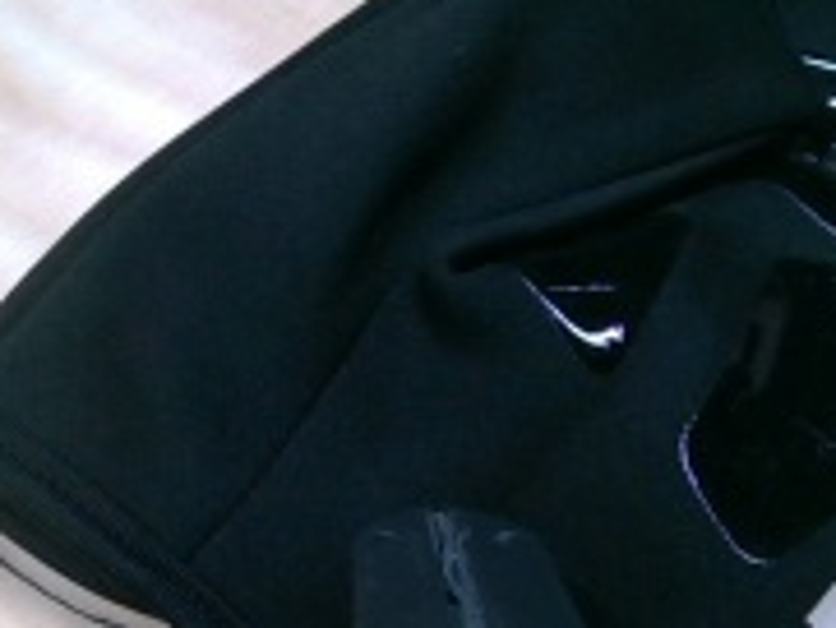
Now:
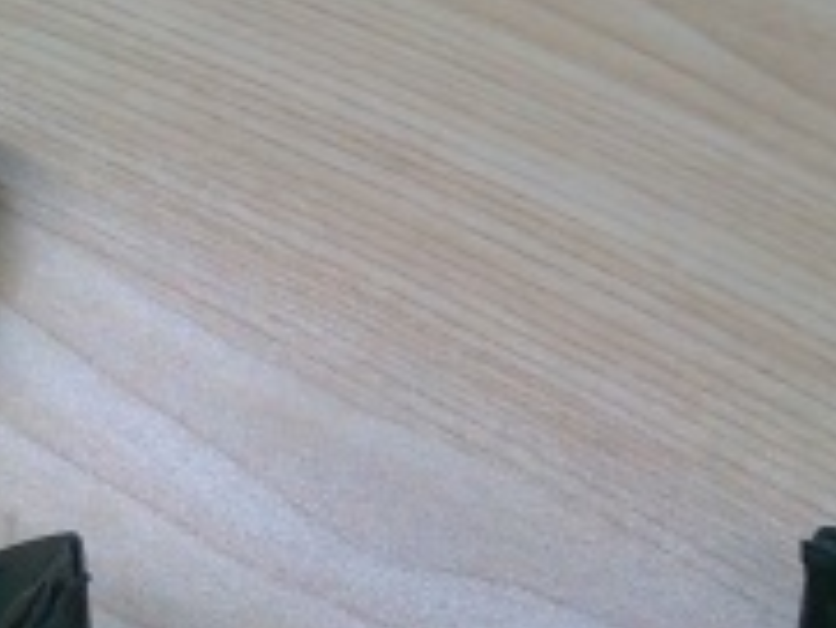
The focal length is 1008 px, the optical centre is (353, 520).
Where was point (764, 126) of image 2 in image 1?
out of view
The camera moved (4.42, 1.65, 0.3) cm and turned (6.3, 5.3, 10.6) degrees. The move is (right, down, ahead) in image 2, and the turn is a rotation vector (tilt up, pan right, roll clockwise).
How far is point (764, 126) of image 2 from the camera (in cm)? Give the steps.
Same point in image 1: out of view, so can't triangulate
Estimated depth ≈ 15.2 cm
